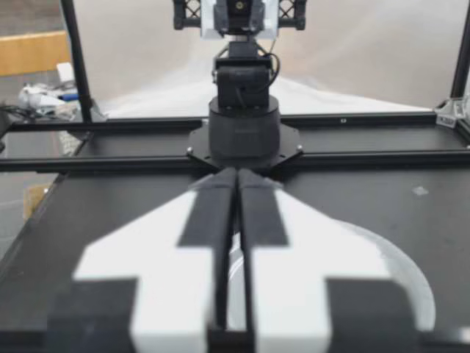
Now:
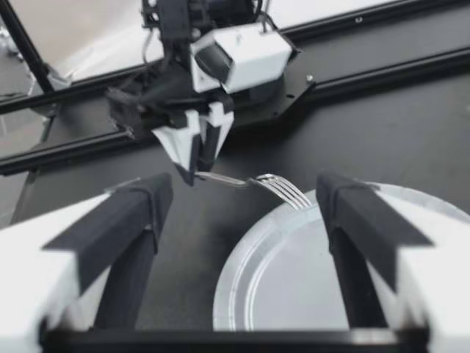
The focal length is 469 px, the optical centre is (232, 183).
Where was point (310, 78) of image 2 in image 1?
[299, 147]
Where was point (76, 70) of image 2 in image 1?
[112, 111]
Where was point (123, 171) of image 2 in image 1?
[139, 185]
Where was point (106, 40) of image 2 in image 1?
[142, 95]
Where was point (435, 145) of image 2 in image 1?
[384, 207]
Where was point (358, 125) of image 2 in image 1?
[329, 186]
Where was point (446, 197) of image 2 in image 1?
[386, 239]
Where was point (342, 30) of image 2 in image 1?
[329, 125]
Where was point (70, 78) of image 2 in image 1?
[107, 115]
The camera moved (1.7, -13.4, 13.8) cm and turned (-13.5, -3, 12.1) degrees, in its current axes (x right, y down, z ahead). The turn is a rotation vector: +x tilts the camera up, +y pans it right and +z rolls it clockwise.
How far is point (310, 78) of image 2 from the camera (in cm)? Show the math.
In image 1: (299, 147)
Lens distortion: small
With the camera's turn undone = (299, 147) rotated by (13.5, 3, -12.1) degrees = (307, 14)
Shift in y = 14 - 78 = -64 px
Pixels from centre = 14 - 183 = -169 px
Depth = (focal length * move down - pixels from centre * move ahead) / shift = (469 * (-13.4) - (-169) * 13.8) / (-64) = (-6284.6 - (-2332.2)) / (-64) = -3952.4 / (-64) = 61.8 cm
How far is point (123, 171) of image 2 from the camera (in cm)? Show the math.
In image 1: (139, 185)
Lens distortion: small
With the camera's turn undone = (139, 185) rotated by (13.5, 3, -12.1) degrees = (153, 91)
Shift in y = 91 - 171 = -80 px
Pixels from centre = 91 - 183 = -92 px
Depth = (focal length * move down - pixels from centre * move ahead) / shift = (469 * (-13.4) - (-92) * 13.8) / (-80) = (-6284.6 - (-1269.6)) / (-80) = -5015 / (-80) = 62.7 cm
